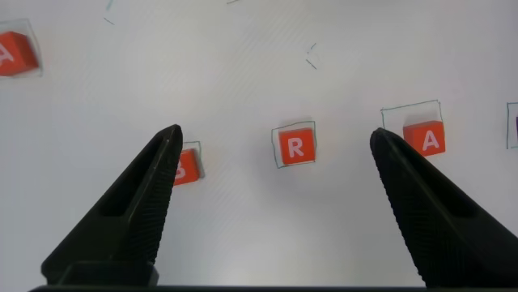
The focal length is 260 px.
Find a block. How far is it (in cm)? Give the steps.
Location: (423, 134)
Edge pixels: (422, 123), (428, 155)
Size in the image = √((428 - 422)² + (155 - 123)²) = 33 px
Real size ≈ 3.0 cm
Distance = focal length · real size / size in the image = 260 · 3.0 / 33 = 23.6 cm
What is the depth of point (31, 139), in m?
0.25
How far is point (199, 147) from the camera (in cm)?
25.1
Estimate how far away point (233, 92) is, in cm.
24.3
